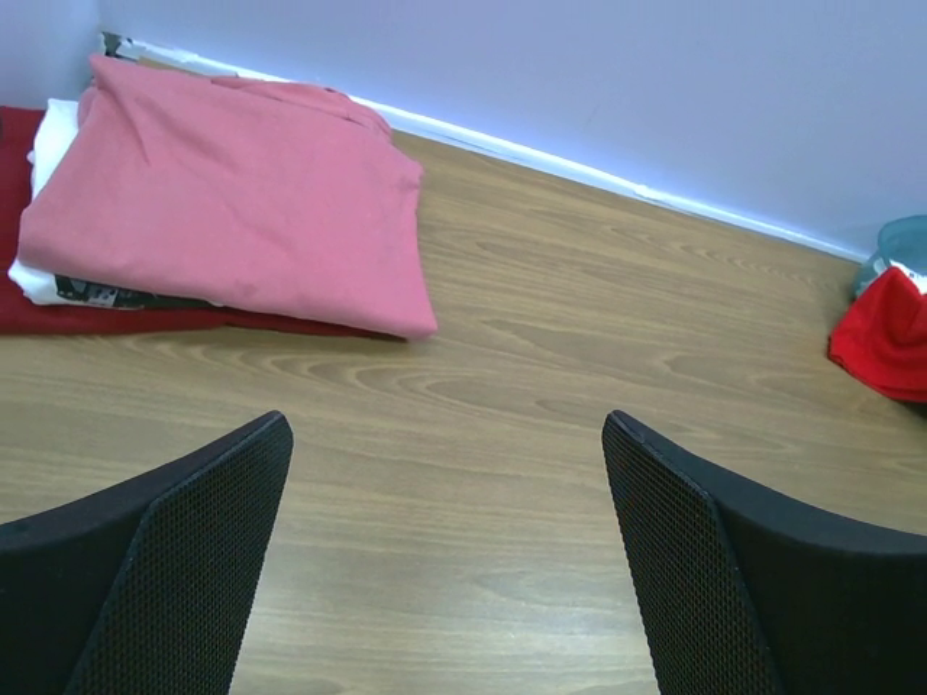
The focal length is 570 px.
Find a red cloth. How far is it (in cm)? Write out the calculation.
Location: (879, 339)
Edges: (877, 278), (877, 391)
Apparent span = 391 − 278 = 113 px
Actual span ≈ 12.8 cm
Depth = focal length × actual span / apparent span = 570 × 12.8 / 113 = 64.6 cm
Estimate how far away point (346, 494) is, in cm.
39.1
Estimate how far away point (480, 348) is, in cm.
49.2
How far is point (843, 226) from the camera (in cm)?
75.5
